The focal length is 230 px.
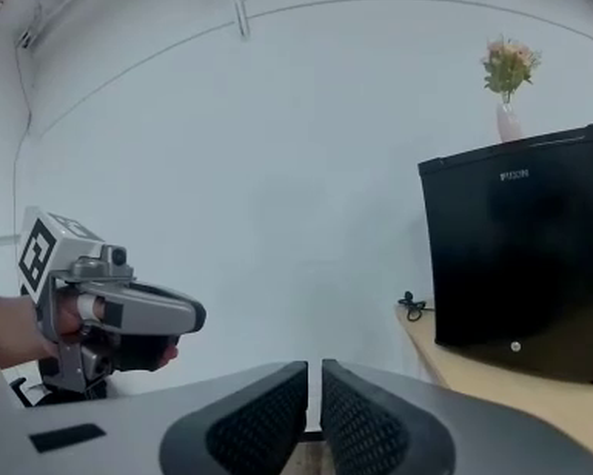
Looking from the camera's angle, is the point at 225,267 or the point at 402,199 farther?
the point at 225,267

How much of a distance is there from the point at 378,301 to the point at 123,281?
2.857 feet

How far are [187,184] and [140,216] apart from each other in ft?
0.952

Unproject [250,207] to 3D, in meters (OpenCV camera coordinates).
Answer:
(-0.186, -0.120, 0.927)

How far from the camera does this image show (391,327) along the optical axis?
34.83 inches

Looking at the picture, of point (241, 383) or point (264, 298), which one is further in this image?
point (264, 298)

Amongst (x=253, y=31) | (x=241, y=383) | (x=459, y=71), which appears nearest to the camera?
(x=241, y=383)

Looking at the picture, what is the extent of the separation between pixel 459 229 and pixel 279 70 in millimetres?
924

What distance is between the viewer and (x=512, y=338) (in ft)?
1.130

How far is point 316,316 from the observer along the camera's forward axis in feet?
3.024

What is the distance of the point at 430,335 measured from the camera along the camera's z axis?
603 millimetres

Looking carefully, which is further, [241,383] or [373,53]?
[373,53]

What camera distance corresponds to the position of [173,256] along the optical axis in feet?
3.222

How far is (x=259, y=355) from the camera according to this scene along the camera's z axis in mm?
966

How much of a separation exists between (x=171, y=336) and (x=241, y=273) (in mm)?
779

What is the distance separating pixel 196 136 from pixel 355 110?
673mm

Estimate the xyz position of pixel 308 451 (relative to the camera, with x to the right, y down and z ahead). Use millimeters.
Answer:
(43, 1071, 915)

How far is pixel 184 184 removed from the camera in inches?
37.67

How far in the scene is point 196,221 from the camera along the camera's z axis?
959mm

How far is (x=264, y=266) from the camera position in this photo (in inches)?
36.76

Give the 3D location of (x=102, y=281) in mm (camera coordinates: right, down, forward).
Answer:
(-181, 39, 183)

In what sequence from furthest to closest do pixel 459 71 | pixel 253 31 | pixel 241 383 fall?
1. pixel 253 31
2. pixel 459 71
3. pixel 241 383

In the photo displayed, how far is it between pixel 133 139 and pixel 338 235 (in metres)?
1.071
